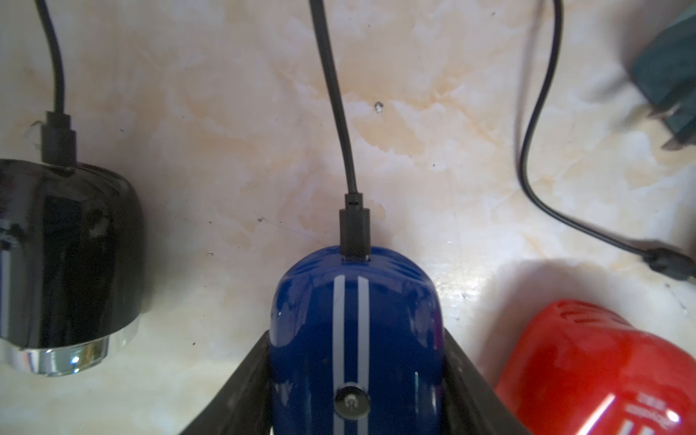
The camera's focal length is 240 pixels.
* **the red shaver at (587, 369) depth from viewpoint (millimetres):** 79
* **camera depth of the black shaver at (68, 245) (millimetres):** 81
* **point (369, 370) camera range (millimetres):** 61
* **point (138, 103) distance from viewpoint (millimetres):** 100
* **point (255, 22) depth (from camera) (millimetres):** 94
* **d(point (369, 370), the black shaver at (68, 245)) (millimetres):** 104
